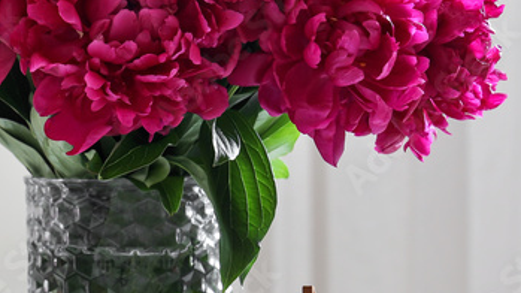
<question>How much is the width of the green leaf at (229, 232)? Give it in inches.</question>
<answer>In reality, the green leaf at (229, 232) is 1.3 in wide.</answer>
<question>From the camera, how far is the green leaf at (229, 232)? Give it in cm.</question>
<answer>The distance from the camera to the green leaf at (229, 232) is 109.5 cm.</answer>
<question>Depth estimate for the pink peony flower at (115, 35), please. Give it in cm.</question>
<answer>From where the picture was taken, the pink peony flower at (115, 35) is about 103.8 cm away.</answer>
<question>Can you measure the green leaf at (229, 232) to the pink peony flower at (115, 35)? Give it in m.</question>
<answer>The 3D distance between the green leaf at (229, 232) and the pink peony flower at (115, 35) comes to 0.139 m.</answer>
